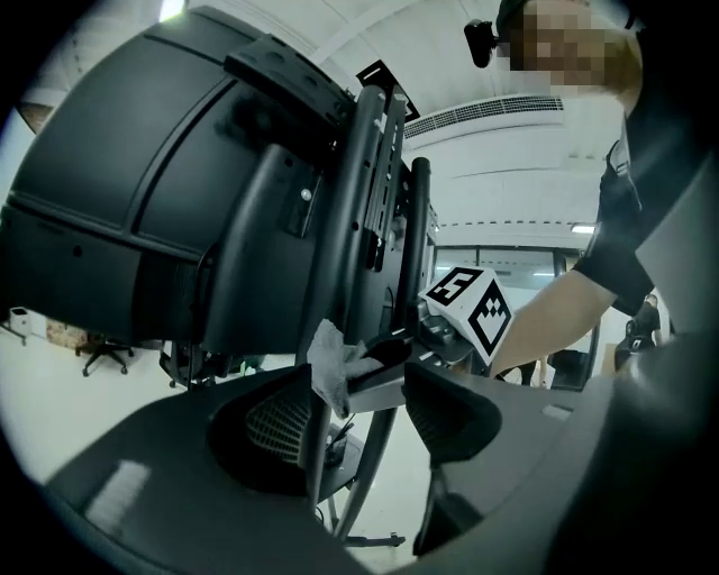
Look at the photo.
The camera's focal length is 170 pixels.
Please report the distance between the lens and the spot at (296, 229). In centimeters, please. 23.4 centimeters.
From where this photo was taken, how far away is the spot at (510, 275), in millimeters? 2781 millimeters.
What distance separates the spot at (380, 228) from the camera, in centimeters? 29.1 centimeters.
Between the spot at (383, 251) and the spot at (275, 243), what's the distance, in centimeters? 24.2 centimeters.
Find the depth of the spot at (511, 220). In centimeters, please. 239.9 centimeters.
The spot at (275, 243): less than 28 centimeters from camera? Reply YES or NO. YES.
